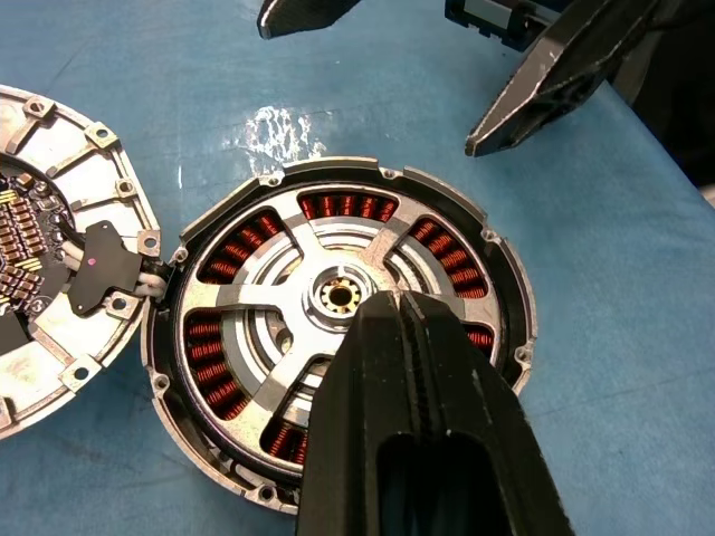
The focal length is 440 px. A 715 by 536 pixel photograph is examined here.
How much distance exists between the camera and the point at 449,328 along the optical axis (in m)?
0.08

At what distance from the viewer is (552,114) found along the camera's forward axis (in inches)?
4.70

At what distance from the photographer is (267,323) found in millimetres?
113

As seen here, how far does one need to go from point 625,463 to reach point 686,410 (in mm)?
27

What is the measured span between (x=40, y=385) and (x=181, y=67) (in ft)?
0.54

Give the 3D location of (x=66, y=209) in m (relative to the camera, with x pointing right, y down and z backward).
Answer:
(-0.079, -0.017, -0.119)

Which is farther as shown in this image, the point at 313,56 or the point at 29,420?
the point at 313,56

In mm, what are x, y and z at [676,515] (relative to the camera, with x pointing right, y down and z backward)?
(85, 65, -115)

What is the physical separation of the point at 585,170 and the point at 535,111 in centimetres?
8.1

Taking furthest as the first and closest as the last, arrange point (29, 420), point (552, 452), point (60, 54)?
point (60, 54), point (552, 452), point (29, 420)

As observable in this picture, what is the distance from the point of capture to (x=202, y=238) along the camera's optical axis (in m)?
0.12

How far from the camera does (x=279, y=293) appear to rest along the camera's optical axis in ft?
0.38

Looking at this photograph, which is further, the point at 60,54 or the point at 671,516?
the point at 60,54

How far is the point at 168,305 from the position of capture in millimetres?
115

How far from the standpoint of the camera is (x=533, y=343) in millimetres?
103

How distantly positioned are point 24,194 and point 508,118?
0.419ft

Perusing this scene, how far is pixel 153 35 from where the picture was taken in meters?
0.22

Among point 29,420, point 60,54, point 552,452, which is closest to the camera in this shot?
point 29,420

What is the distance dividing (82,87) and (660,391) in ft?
0.84

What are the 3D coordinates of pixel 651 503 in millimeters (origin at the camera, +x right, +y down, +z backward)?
(79, 63, -116)

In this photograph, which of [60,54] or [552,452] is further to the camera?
[60,54]

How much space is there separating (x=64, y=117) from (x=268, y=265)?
7.2 cm

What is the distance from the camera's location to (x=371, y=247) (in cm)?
12.2
